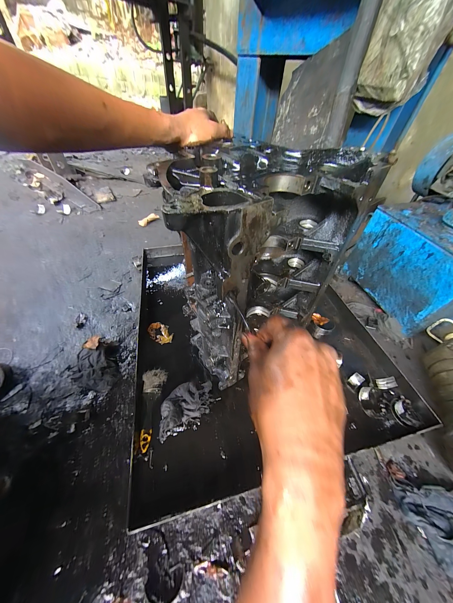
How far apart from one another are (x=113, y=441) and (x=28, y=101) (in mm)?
570

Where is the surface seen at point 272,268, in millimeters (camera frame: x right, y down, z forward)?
(113, -81, 508)

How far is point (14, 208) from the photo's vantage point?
1.221 metres

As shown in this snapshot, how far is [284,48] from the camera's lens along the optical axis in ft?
2.918

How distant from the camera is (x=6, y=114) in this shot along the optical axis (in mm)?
196

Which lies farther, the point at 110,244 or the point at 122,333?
the point at 110,244

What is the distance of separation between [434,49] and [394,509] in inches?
46.90

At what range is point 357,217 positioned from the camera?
339 mm

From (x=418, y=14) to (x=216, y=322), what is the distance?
0.976 metres

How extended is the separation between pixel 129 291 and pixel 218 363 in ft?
1.521

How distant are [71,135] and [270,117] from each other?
1.684 meters

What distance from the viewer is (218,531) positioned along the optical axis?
0.376 metres

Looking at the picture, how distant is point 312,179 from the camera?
1.039ft

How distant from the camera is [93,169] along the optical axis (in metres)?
1.547

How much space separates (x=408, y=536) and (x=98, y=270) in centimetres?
113.5

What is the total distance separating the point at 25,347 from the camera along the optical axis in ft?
1.982

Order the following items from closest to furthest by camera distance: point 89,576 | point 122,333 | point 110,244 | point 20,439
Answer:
point 89,576, point 20,439, point 122,333, point 110,244

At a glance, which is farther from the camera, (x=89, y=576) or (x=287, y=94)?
(x=287, y=94)

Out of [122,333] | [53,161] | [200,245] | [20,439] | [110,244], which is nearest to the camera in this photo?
[200,245]

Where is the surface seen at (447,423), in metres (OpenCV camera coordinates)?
(0.498, 0.275, 0.464)

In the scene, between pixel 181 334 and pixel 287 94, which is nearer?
pixel 181 334

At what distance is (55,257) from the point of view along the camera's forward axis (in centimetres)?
89.3

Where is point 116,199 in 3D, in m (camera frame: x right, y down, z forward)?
(-0.715, -0.662, 1.331)
